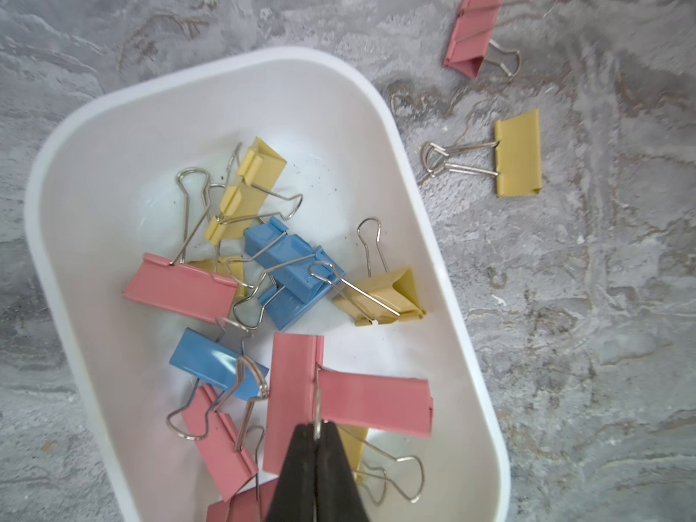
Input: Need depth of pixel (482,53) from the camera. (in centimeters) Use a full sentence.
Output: The camera is separated from pixel (482,53) by 20.6 cm.
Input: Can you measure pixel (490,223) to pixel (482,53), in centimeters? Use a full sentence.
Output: Pixel (490,223) and pixel (482,53) sit about 10.5 cm from each other.
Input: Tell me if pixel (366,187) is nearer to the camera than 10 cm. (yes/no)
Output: no
